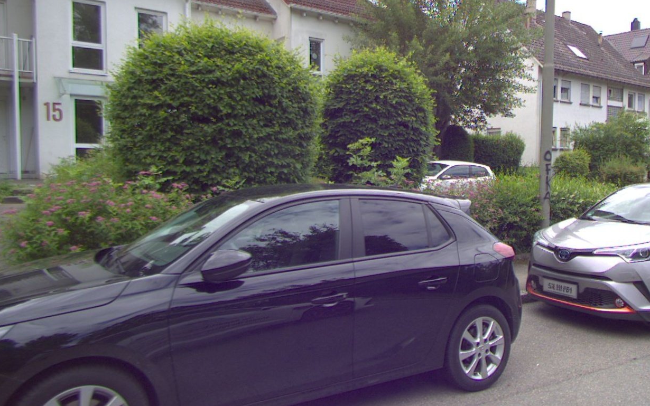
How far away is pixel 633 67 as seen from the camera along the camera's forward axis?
36015mm

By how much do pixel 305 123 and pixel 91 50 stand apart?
49.0 feet

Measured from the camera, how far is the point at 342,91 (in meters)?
9.39

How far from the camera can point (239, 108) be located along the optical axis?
7.16 m

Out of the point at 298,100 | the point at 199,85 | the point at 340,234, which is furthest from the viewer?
the point at 298,100

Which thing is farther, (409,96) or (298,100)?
(409,96)

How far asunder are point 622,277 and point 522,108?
1055 inches

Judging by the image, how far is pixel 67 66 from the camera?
1585cm

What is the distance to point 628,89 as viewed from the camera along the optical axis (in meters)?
35.0

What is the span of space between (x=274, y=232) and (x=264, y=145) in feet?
10.0

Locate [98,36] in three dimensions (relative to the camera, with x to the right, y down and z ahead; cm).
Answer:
(-670, -481, 1627)

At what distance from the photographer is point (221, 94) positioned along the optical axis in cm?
698

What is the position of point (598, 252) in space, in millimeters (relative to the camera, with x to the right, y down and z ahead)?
(2760, 485, 4994)

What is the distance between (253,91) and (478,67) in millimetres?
14702

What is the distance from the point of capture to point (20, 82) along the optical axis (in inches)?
659

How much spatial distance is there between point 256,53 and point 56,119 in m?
10.9

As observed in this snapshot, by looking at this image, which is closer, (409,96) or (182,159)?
(182,159)

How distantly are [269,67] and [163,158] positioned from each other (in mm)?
1848

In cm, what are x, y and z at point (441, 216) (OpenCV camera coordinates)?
(86, 10, 374)

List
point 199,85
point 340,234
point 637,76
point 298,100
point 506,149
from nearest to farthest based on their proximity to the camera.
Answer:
point 340,234
point 199,85
point 298,100
point 506,149
point 637,76

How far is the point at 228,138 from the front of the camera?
7125 mm

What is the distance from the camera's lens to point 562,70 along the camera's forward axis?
98.5ft

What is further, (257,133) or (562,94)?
(562,94)
